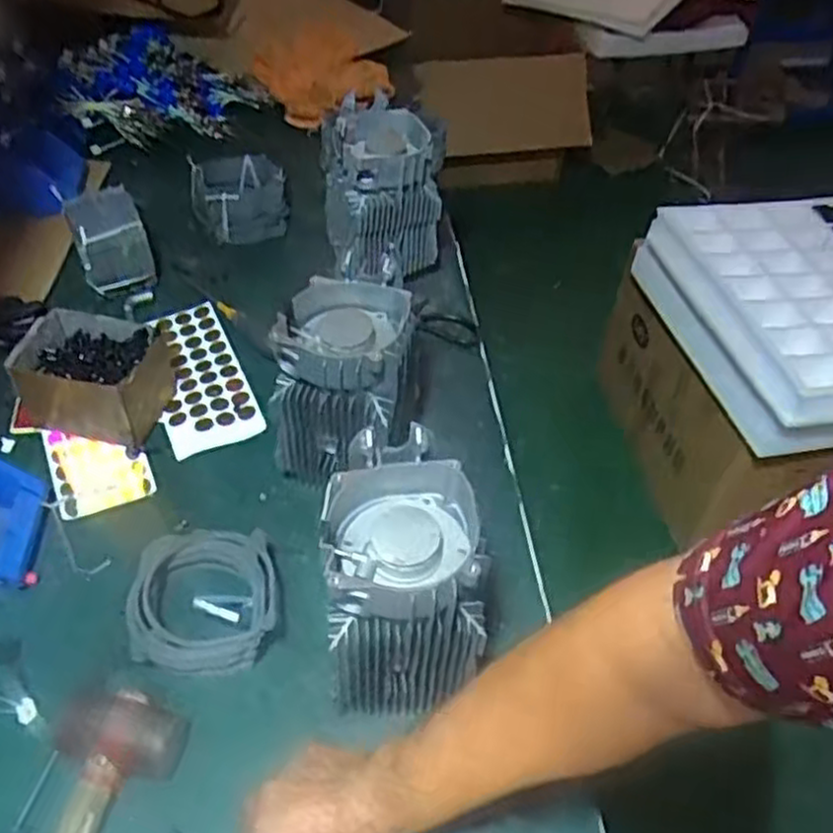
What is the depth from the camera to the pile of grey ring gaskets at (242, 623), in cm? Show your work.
Edge pixels: (125, 603), (282, 603)
Actual span parallel to the image plane ≈ 14.2 cm
Span in the image = 282 - 125 = 157 px
Focal length ≈ 760 px
Distance from the camera = focal length × actual span / span in the image = 760 × 14.2 / 157 = 68.7 cm
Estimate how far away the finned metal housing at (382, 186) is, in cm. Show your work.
Edge pixels: (378, 94), (377, 277)
Actual span parallel to the image plane ≈ 23.8 cm
Span in the image = √((378 - 377)² + (277 - 94)²) = 183 px
Distance from the camera = focal length × actual span / span in the image = 760 × 23.8 / 183 = 98.8 cm
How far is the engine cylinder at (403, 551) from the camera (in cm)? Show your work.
Edge pixels: (381, 427), (407, 713)
Actual span parallel to the image plane ≈ 23.9 cm
Span in the image = √((407 - 381)² + (713 - 427)²) = 287 px
Distance from the camera = focal length × actual span / span in the image = 760 × 23.9 / 287 = 63.3 cm
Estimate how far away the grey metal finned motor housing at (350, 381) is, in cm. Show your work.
Edge pixels: (322, 276), (322, 485)
Actual span parallel to the image plane ≈ 21.2 cm
Span in the image = 485 - 276 = 209 px
Distance from the camera = focal length × actual span / span in the image = 760 × 21.2 / 209 = 77.1 cm
